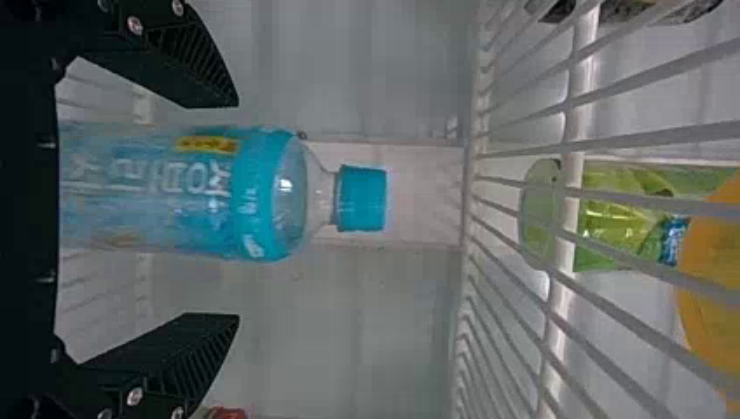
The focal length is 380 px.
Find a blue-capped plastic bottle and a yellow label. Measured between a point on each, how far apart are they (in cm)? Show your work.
Blue-capped plastic bottle: at (217, 191), depth ≈ 15.1 cm
Yellow label: at (191, 144), depth ≈ 16.0 cm
Gap in the image plane ≈ 2.5 cm
Depth gap = 16.0 − 15.1 = 0.9 cm
Total distance = √(gap in the image plane² + depth gap²) = √(2.5² + 0.9²) = 2.7 cm
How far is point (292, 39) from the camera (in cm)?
32.6
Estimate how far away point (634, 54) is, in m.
0.320
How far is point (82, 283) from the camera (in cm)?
29.7
